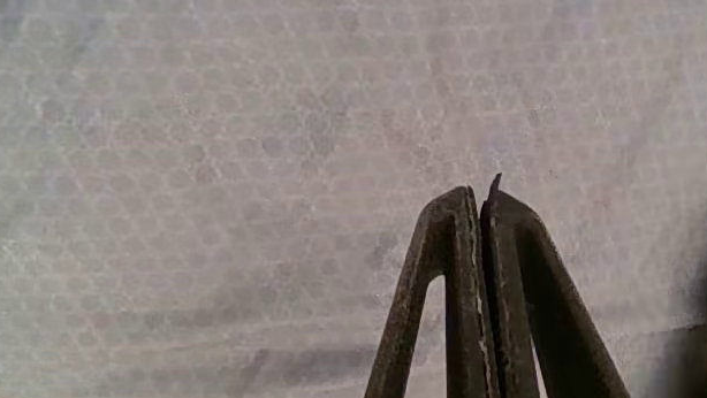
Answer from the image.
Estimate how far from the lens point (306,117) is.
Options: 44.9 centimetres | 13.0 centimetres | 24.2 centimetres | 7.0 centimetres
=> 24.2 centimetres
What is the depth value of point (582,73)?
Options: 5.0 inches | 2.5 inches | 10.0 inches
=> 10.0 inches
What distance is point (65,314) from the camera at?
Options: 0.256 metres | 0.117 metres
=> 0.256 metres
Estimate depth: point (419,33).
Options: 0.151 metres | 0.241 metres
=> 0.241 metres
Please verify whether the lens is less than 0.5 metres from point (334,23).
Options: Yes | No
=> Yes
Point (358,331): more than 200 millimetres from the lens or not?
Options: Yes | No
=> Yes
